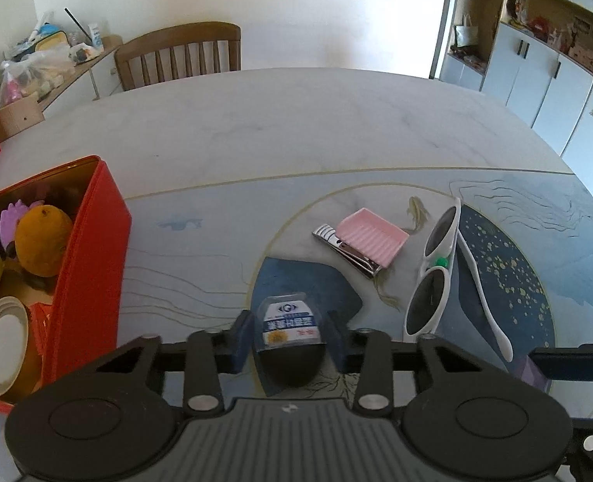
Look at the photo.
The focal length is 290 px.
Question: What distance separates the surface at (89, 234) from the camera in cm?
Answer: about 14.4cm

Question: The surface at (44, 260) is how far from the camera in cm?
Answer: about 14.3cm

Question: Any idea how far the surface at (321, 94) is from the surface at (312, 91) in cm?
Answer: about 1.6cm

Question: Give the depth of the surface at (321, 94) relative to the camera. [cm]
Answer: about 36.8cm

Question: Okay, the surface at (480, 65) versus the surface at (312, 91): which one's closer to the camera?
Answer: the surface at (312, 91)

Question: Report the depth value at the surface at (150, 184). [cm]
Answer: about 24.4cm

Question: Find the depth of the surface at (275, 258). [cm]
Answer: about 19.8cm

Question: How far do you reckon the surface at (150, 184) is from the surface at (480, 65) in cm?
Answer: about 288.2cm

